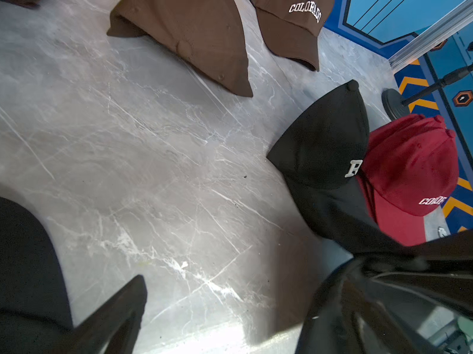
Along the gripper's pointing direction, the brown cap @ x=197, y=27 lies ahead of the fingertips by 20.3 centimetres.
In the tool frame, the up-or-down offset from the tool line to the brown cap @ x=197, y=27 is 12.4 centimetres up.
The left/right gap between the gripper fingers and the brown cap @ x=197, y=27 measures 5.3 centimetres to the left.
